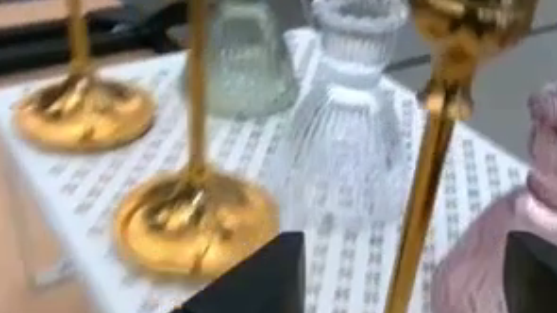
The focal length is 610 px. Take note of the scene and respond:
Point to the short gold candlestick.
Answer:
(438, 148)

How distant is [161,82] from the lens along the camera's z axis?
1.190ft

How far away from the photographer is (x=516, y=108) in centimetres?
237.0

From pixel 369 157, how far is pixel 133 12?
0.53 metres

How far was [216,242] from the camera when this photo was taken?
24.0cm

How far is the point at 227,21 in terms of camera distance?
0.33 metres

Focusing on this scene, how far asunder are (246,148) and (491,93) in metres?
2.35

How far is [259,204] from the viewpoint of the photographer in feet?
0.88

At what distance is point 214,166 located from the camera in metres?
0.30

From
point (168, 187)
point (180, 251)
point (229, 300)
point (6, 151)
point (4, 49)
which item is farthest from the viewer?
point (4, 49)

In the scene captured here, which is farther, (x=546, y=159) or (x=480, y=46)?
(x=546, y=159)

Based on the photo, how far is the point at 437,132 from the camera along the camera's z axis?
13.3 centimetres

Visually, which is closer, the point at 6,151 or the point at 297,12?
the point at 6,151

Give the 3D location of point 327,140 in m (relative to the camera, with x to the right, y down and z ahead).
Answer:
(0.022, -0.007, 0.264)

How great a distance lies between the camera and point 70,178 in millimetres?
285

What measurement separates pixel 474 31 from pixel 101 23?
649 millimetres

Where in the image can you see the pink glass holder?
[540,227]

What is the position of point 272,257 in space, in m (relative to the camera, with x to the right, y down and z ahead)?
(-0.001, 0.015, 0.094)

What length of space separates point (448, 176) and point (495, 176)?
0.03 metres
